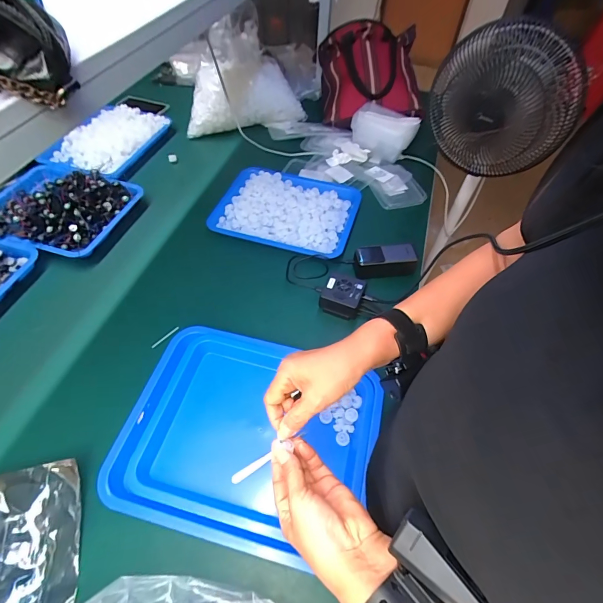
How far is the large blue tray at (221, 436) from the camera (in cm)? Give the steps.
Opposite edges: (125, 421), (365, 497)
Real size ≈ 40.0 cm
Size in pixels = √((365 − 125)² + (497 − 421)²) = 252 px
Focal length ≈ 340 px
Depth = focal length × real size ÷ size in pixels = 340 × 40.0 ÷ 252 = 54.0 cm
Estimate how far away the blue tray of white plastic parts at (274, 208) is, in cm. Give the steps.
Opposite edges: (224, 195), (352, 226)
Real size ≈ 32.3 cm
Size in pixels = √((352 − 224)² + (226 − 195)²) = 132 px
Depth = focal length × real size ÷ size in pixels = 340 × 32.3 ÷ 132 = 83.2 cm
